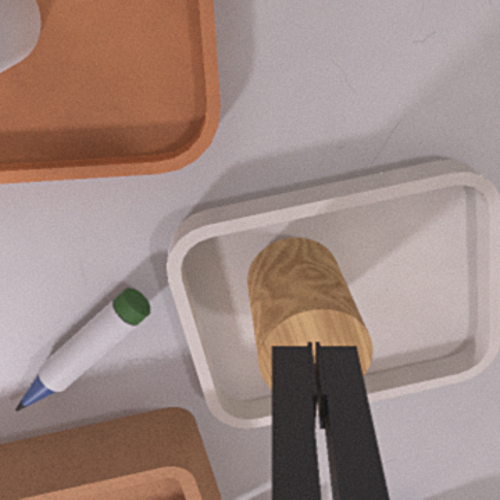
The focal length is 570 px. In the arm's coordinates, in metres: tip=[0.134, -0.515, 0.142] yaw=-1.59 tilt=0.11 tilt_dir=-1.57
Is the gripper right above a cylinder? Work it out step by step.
Cylinder: pixel (302, 302)
Where the gripper would land: (263, 184)
Offset right in the image: about 0.008 m
Offset up in the image: about -0.026 m
Image right, in the arm's axes = (cos(yaw), sin(yaw)) = (cos(-1.59), sin(-1.59)) = (-0.019, -1.000)
Image up, in the arm's axes = (-sin(yaw), cos(yaw)) = (1.000, -0.019)
Move = offset right * image right + offset up * image up = 0.008 * (-0.019, -1.000) + (-0.026) * (1.000, -0.019) = (-0.026, -0.008) m
New position = tip + move = (0.134, -0.515) + (-0.026, -0.008) = (0.108, -0.523) m
Length of the move = sqrt((-0.026)^2 + (-0.008)^2) = 0.027 m
Lined up (within 0.02 m)? 0.027 >= 0.02, so no
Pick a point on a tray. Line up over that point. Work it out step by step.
Tray: pixel (386, 263)
Where the gripper would land: (263, 184)
Offset right in the image: about 0.059 m
Offset up in the image: about -0.042 m
Image right, in the arm's axes = (cos(yaw), sin(yaw)) = (cos(-1.59), sin(-1.59)) = (-0.019, -1.000)
Image up, in the arm's axes = (-sin(yaw), cos(yaw)) = (1.000, -0.019)
Move = offset right * image right + offset up * image up = 0.059 * (-0.019, -1.000) + (-0.042) * (1.000, -0.019) = (-0.043, -0.058) m
New position = tip + move = (0.134, -0.515) + (-0.043, -0.058) = (0.091, -0.573) m
Length of the move = sqrt((-0.043)^2 + (-0.058)^2) = 0.072 m
Lined up before moving (within 0.02 m)? 0.072 >= 0.02, so no
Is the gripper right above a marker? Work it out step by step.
Marker: pixel (88, 345)
Where the gripper would land: (263, 184)
Offset right in the image: about -0.082 m
Offset up in the image: about -0.068 m
Image right, in the arm's axes = (cos(yaw), sin(yaw)) = (cos(-1.59), sin(-1.59)) = (-0.019, -1.000)
Image up, in the arm's axes = (-sin(yaw), cos(yaw)) = (1.000, -0.019)
Move = offset right * image right + offset up * image up = -0.082 * (-0.019, -1.000) + (-0.068) * (1.000, -0.019) = (-0.066, 0.083) m
New position = tip + move = (0.134, -0.515) + (-0.066, 0.083) = (0.068, -0.432) m
Length of the move = sqrt((-0.066)^2 + 0.083^2) = 0.106 m
Lined up (within 0.02 m)? 0.106 >= 0.02, so no
